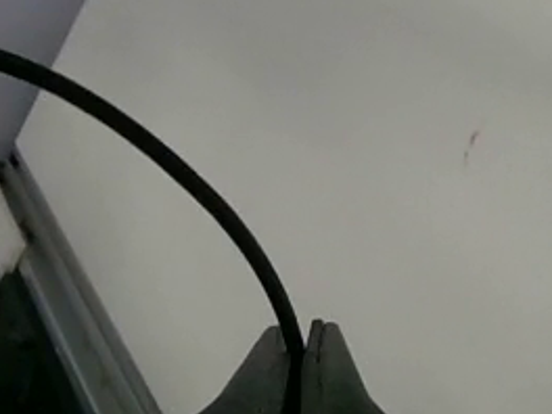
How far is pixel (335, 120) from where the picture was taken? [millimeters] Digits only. 365
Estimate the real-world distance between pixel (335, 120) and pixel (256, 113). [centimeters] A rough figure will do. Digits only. 6
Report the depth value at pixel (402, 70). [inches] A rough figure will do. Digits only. 13
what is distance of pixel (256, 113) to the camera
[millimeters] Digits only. 417
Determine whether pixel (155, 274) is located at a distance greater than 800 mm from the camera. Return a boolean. false
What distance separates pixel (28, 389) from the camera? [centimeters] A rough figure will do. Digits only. 49
